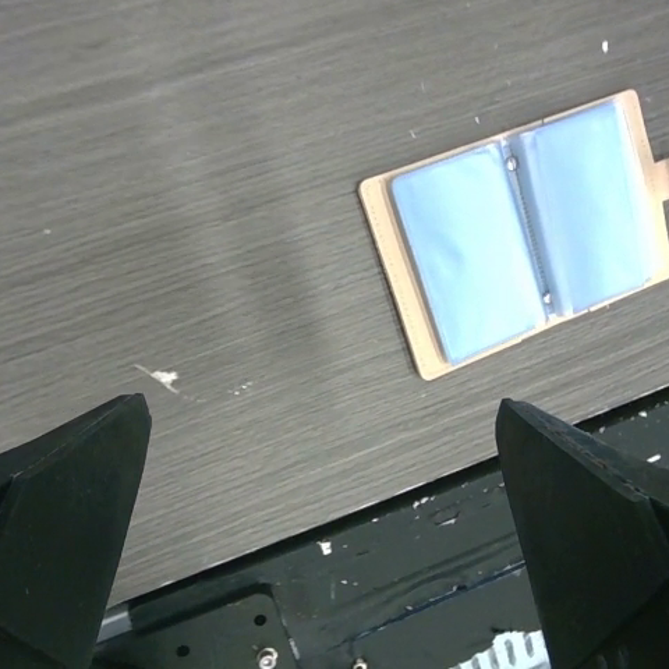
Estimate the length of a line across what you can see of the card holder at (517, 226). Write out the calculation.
Actual span ≈ 10.0 cm
Edges: (532, 124), (595, 307)
Apparent span = √((595 − 532)² + (307 − 124)²) = 194 px
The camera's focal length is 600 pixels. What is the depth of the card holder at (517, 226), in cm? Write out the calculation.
Distance from the camera = focal length × actual span / apparent span = 600 × 10.0 / 194 = 30.9 cm
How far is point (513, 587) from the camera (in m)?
0.338
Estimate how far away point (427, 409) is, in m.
0.315
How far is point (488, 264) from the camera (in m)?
0.299
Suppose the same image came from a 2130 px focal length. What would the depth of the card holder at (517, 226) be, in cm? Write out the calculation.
Distance from the camera = focal length × actual span / apparent span = 2130 × 10.0 / 194 = 109.8 cm
